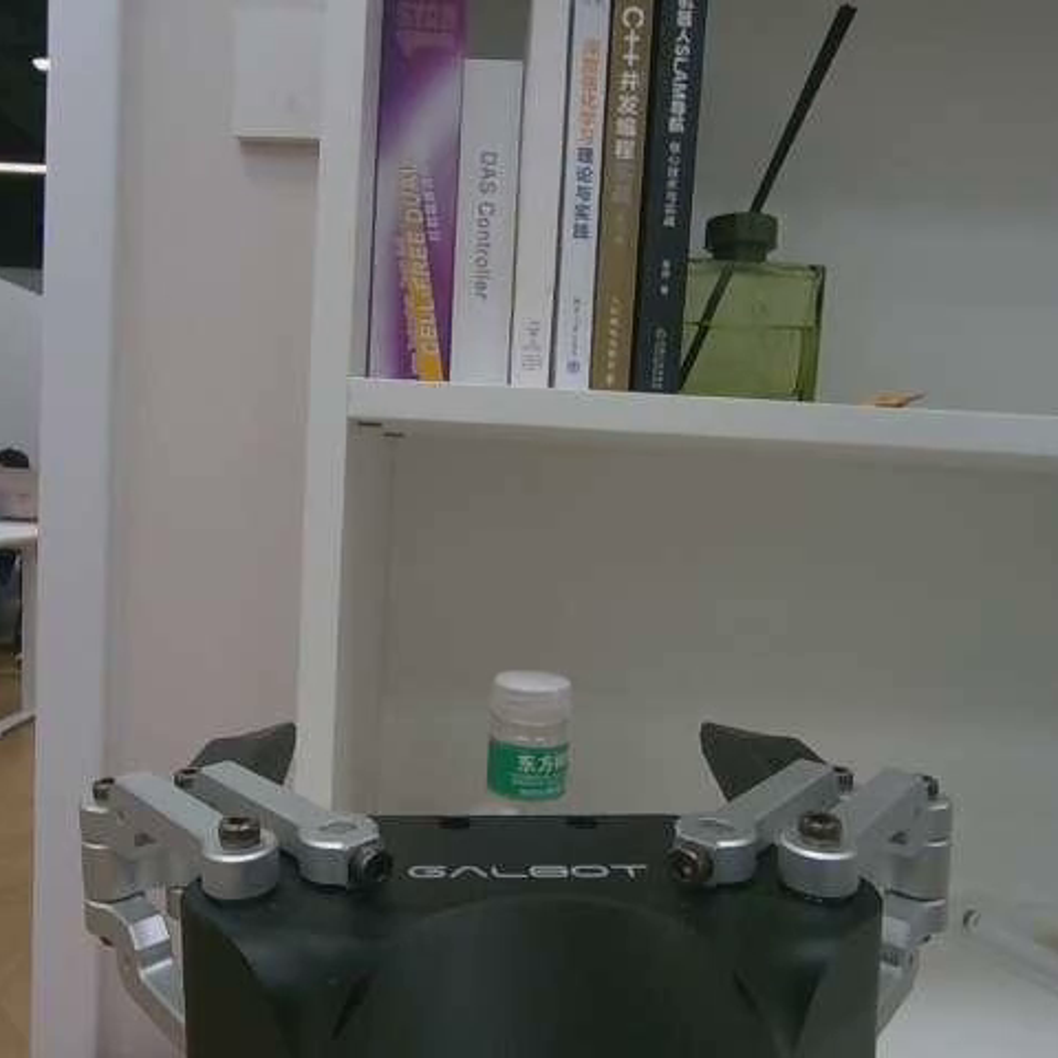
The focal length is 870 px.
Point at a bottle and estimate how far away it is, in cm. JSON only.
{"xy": [527, 748], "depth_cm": 42.4}
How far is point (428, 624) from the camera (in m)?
0.64
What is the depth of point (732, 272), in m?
0.50
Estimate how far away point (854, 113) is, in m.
0.61
